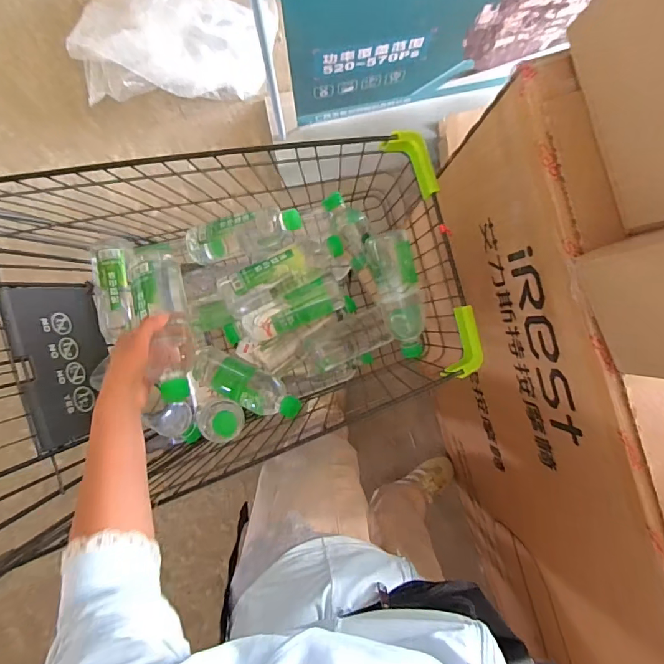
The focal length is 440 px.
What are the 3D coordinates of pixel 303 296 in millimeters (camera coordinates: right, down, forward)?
(-47, -59, 732)

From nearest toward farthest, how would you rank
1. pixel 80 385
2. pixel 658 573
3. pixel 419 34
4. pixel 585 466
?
pixel 658 573 → pixel 585 466 → pixel 80 385 → pixel 419 34

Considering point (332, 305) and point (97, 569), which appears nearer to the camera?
point (97, 569)

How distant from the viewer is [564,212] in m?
0.480

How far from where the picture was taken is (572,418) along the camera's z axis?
0.573 meters

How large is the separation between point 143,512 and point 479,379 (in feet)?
2.088

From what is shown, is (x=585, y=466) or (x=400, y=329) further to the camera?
(x=400, y=329)

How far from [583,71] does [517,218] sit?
0.171m

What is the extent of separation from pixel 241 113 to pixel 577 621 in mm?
1378

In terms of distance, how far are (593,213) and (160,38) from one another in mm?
1139

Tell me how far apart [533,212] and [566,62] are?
0.511ft

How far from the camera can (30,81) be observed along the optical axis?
1202 mm

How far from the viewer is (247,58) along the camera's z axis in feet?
3.832

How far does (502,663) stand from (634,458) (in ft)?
0.914

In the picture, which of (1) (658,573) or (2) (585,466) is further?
(2) (585,466)

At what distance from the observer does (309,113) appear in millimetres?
1087

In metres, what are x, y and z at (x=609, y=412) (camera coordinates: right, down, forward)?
(0.313, 0.090, 0.494)

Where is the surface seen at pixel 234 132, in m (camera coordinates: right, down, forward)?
(-0.276, -0.564, 1.242)

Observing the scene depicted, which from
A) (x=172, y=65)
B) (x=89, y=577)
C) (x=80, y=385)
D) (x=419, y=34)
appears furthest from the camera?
(x=172, y=65)

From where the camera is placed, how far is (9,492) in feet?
1.760

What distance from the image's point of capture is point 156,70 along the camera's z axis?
1.105m

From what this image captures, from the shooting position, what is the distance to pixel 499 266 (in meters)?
0.648

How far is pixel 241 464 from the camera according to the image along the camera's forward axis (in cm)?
50.4
